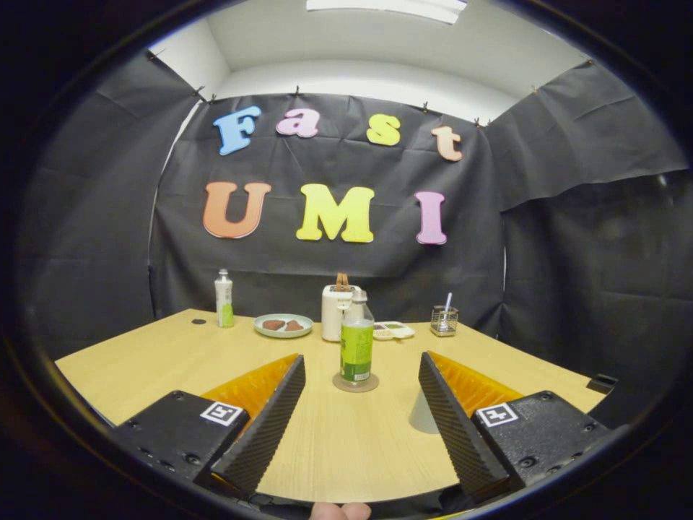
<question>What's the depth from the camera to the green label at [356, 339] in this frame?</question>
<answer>39 cm.</answer>
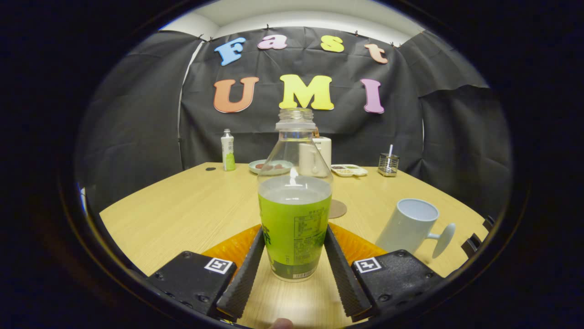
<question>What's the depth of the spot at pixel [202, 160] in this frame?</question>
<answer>83 cm.</answer>
